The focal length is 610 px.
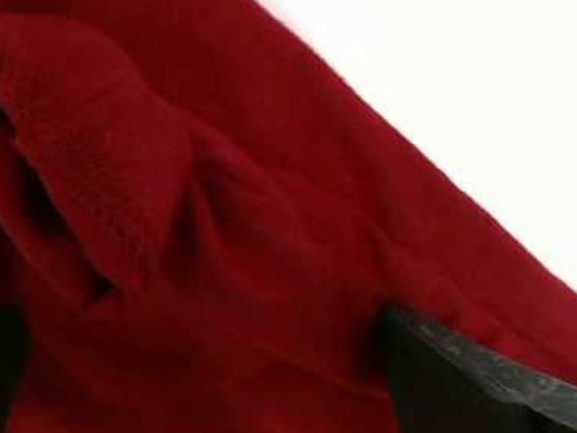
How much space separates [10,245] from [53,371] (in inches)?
1.30

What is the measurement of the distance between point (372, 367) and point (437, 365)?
1.49 inches

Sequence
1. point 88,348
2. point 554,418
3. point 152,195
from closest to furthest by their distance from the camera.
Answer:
point 554,418 → point 152,195 → point 88,348

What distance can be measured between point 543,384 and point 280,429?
73 mm

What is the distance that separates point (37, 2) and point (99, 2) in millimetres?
13

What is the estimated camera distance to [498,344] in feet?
0.498

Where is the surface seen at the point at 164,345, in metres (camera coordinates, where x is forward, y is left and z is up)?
(0.143, 0.030, -0.031)

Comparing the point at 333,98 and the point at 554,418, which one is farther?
the point at 333,98

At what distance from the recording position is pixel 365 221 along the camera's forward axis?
144mm

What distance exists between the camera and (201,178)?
13.1cm

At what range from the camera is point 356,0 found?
0.142 metres

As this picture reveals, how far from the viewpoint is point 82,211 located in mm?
114

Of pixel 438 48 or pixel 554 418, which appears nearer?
pixel 554 418

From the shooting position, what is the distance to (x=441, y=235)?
149mm

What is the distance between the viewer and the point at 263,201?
5.27 inches

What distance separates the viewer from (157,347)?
5.62 inches

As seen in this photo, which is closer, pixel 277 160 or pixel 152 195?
pixel 152 195

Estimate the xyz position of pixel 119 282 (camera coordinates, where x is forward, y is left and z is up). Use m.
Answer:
(0.119, 0.034, -0.013)

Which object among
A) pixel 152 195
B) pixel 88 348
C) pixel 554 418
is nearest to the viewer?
pixel 554 418

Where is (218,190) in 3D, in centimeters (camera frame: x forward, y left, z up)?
(13.2, 1.5, 0.5)

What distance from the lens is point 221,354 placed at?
5.73 inches

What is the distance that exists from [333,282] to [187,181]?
4.1cm
